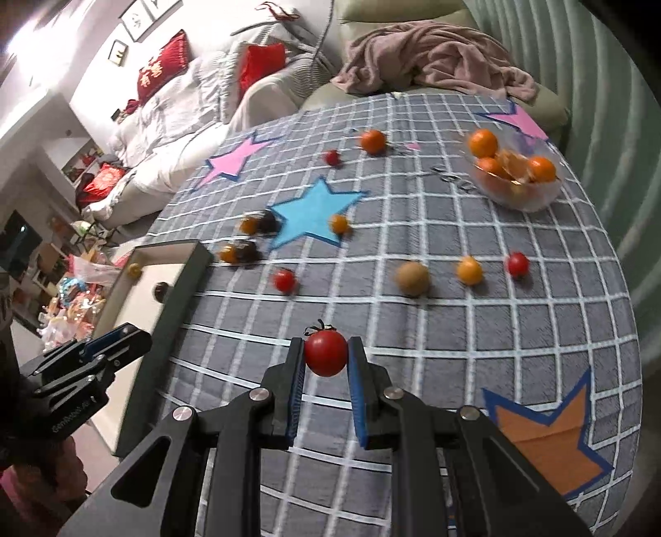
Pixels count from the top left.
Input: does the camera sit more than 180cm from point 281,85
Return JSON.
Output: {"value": false}
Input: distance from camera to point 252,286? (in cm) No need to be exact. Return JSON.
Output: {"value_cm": 26}
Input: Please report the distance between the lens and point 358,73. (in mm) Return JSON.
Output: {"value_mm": 641}
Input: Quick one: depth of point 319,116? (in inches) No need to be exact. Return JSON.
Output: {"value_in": 19}
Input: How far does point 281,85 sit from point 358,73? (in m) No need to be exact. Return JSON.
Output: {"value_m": 0.29}
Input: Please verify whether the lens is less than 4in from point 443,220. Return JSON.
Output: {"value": false}
